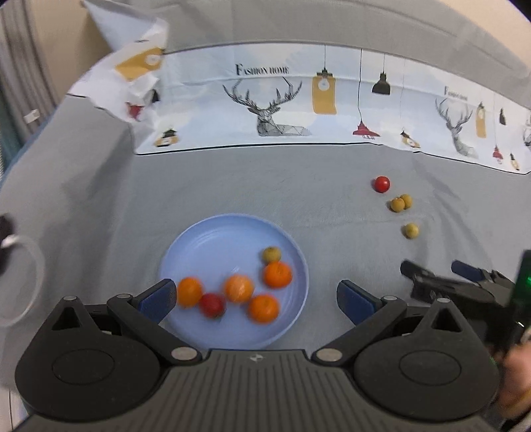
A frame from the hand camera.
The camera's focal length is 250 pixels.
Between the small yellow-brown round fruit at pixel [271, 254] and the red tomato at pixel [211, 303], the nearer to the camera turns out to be the red tomato.
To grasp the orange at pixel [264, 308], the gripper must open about 0.04 m.
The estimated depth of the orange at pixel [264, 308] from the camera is 0.28 m.
